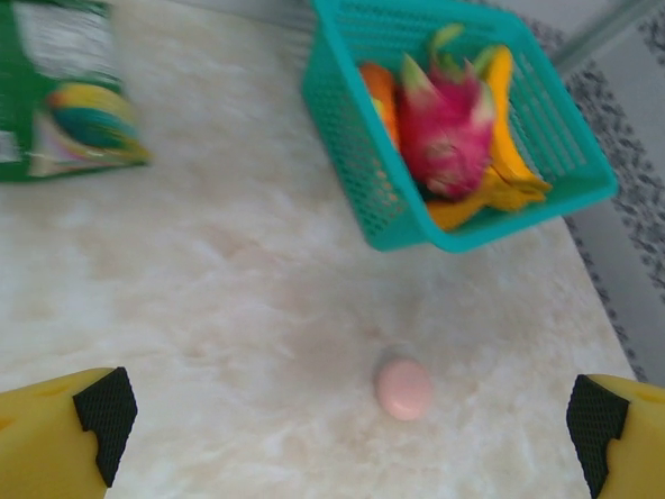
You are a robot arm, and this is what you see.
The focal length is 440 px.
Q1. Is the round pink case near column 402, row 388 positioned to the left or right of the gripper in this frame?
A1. Right for the round pink case near column 402, row 388.

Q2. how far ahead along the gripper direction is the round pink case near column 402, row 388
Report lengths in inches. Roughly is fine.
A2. Close to 8in.

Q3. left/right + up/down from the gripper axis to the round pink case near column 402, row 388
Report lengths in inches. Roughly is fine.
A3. It's 2in to the right and 8in down.

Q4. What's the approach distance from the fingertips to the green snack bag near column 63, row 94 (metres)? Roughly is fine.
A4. 0.23m more.

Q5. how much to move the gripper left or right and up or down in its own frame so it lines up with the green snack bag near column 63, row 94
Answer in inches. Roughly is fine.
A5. Shift 8in to the left and 1in up.

